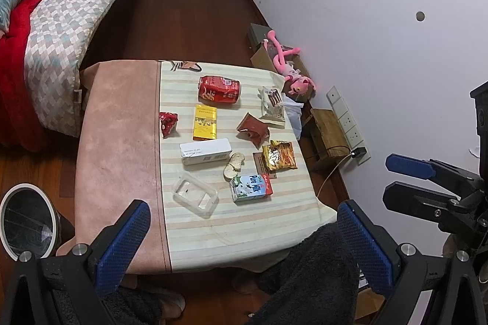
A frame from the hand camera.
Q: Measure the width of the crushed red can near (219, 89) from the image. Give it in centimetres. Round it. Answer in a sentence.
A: To fit around the crushed red can near (219, 89), the fingers should spread 7 cm.
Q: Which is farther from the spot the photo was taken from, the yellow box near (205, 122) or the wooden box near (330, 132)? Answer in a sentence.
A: Seen from the camera, of the yellow box near (205, 122) and the wooden box near (330, 132) the further one is the wooden box.
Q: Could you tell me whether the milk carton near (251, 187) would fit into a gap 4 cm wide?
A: nope
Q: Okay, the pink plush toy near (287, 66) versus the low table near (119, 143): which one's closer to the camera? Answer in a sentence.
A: Depth-wise, of the pink plush toy near (287, 66) and the low table near (119, 143), the nearer is the low table.
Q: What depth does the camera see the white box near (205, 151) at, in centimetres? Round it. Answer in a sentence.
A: Looking through the camera, the white box near (205, 151) is about 48 cm away.
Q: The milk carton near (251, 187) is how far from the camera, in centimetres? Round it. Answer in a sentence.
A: The distance between the lens and the milk carton near (251, 187) is 49 cm.
